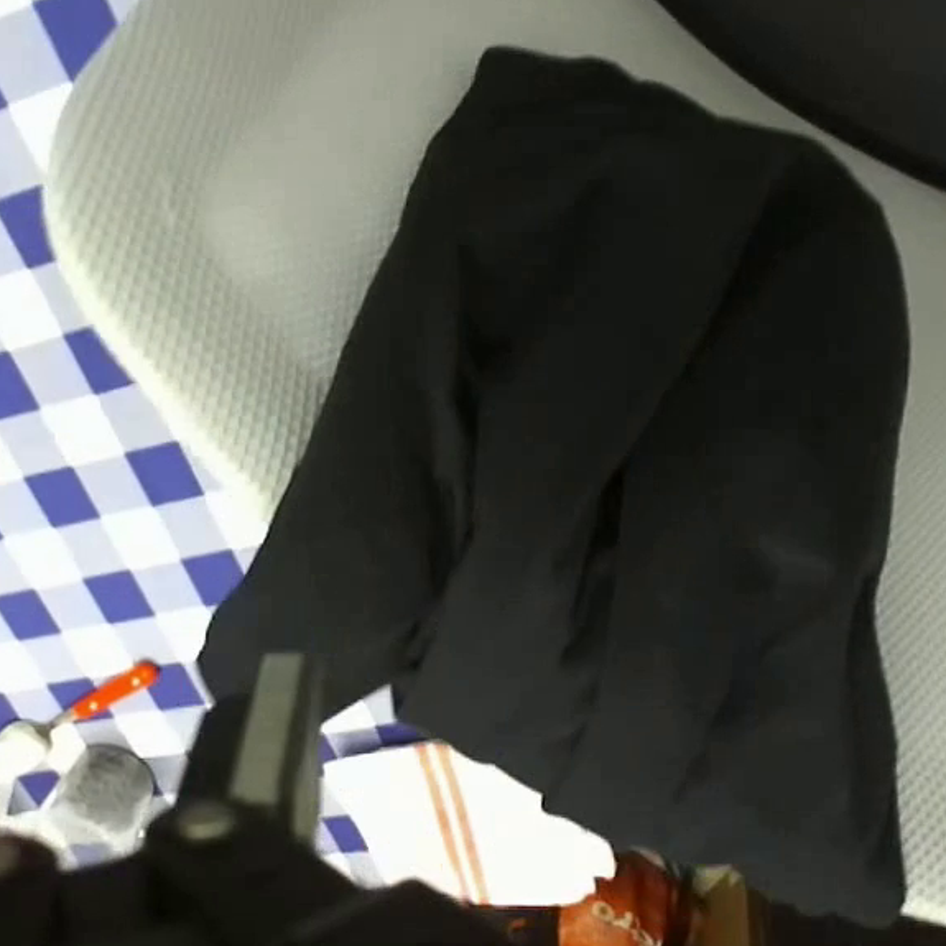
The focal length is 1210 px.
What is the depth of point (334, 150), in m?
0.40
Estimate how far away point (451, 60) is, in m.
0.46
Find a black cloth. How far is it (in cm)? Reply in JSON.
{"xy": [573, 550], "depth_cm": 34.9}
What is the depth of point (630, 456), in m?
0.35
